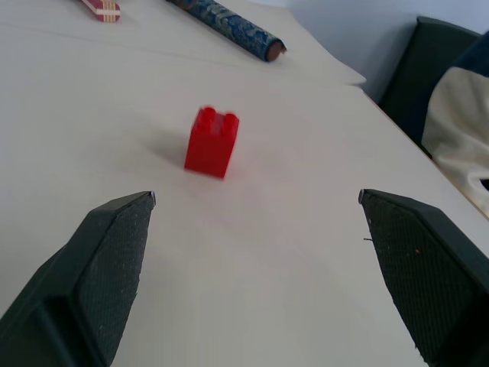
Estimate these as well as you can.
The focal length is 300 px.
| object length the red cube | 0.05m. |
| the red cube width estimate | 0.03m. |
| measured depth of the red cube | 0.21m. |
